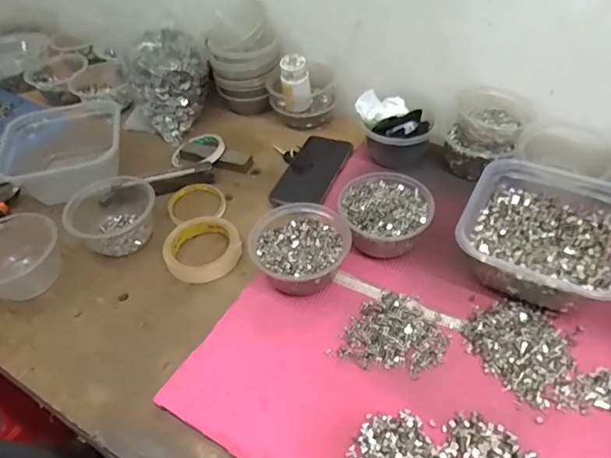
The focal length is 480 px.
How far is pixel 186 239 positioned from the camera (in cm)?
64.7

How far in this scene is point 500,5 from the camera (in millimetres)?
612

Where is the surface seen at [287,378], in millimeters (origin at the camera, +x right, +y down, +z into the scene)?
(-18, 154, 491)

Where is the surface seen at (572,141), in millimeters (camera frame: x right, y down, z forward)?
(352, -116, 627)

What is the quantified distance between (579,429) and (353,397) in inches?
8.20

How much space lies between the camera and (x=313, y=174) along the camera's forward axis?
85.1cm

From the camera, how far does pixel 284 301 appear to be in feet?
1.824

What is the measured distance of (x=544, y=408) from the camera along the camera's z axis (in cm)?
45.1

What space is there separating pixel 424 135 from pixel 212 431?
0.461 metres

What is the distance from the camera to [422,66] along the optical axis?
71.2 cm

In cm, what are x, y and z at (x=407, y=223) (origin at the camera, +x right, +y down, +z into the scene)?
(11.8, -0.7, 55.3)

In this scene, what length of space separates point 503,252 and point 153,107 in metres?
0.582

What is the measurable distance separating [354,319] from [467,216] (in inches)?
6.68

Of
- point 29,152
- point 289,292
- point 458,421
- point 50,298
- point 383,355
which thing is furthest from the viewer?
point 29,152

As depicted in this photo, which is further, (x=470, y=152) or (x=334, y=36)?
(x=334, y=36)

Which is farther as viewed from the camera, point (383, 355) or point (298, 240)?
point (298, 240)

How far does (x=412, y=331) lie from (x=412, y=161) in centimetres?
29.9

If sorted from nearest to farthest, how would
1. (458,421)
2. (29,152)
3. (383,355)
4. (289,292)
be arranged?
1. (458,421)
2. (383,355)
3. (289,292)
4. (29,152)

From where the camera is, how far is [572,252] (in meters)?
0.554

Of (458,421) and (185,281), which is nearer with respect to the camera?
(458,421)

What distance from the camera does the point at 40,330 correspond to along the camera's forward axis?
22.41 inches

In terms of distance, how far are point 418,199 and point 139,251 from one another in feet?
1.226

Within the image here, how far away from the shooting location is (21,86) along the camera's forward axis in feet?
3.017
